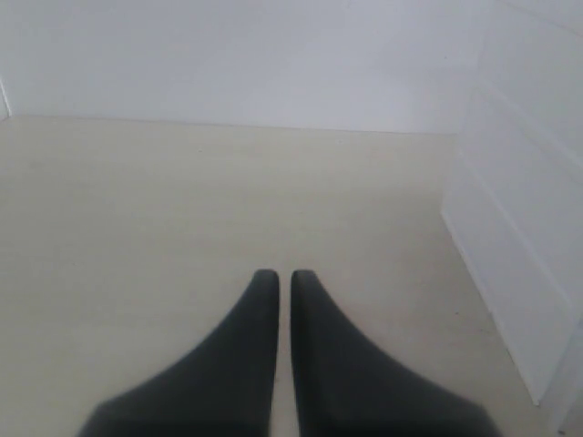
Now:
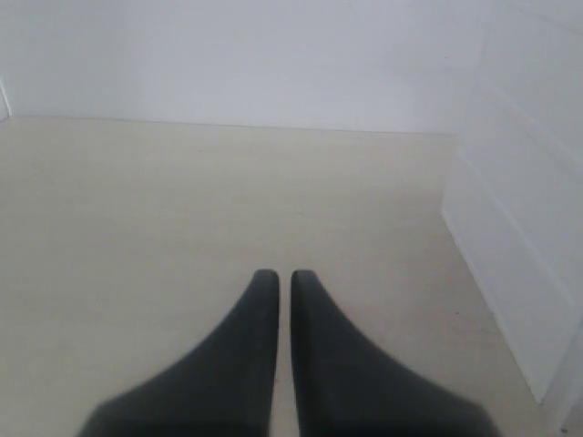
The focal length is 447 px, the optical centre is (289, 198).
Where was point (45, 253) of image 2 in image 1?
[44, 252]
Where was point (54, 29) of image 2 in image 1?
[54, 28]
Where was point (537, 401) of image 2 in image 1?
[535, 402]
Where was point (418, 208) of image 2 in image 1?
[417, 208]
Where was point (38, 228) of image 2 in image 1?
[37, 228]
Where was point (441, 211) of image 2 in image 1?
[440, 211]
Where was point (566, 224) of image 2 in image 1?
[564, 225]
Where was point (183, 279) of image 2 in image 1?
[182, 279]
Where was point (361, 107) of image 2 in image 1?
[360, 107]
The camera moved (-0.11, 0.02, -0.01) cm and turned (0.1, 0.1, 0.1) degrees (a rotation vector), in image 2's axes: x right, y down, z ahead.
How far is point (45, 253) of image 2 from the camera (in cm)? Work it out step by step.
Same point in image 1: (44, 252)
Lens distortion: small
Corrected for the turn = (44, 252) rotated by (-0.1, -0.1, -0.1) degrees = (43, 253)
Parallax in x = 43 - 45 = -2 px, too small to triangulate
Depth ~ 32.0 cm
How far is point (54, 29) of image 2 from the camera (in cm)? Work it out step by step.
Same point in image 1: (54, 28)
Lens distortion: small
Corrected for the turn = (54, 28) rotated by (-0.1, -0.1, -0.1) degrees = (53, 29)
Parallax in x = 53 - 54 = -1 px, too small to triangulate
Depth ~ 47.8 cm
